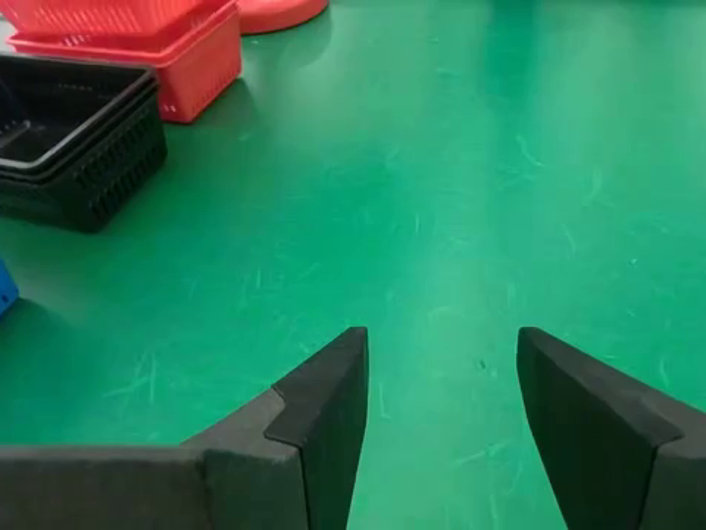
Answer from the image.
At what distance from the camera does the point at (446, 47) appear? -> Looks like 454 millimeters.
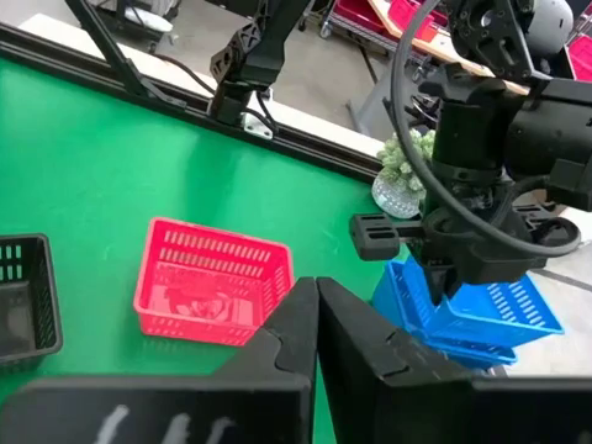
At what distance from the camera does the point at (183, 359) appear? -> Looks like 361 millimeters.
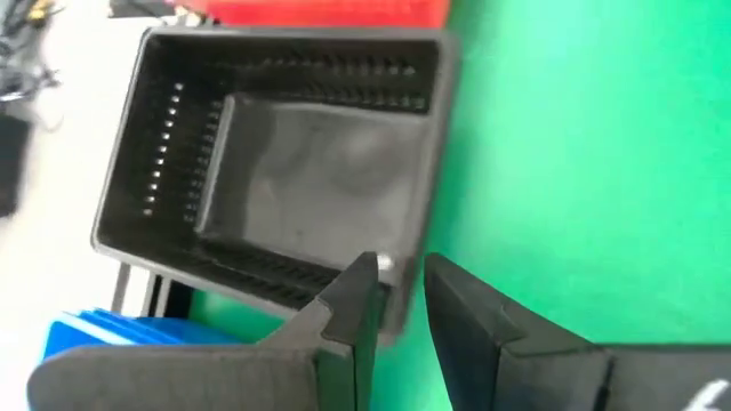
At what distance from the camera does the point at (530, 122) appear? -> Looks like 173 millimeters.
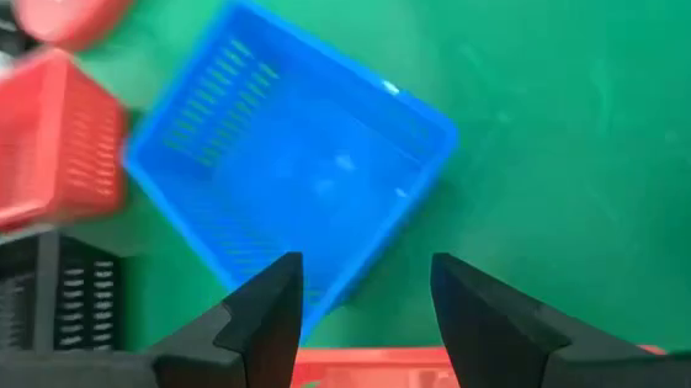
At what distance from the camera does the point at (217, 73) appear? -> Looks like 229 millimeters.
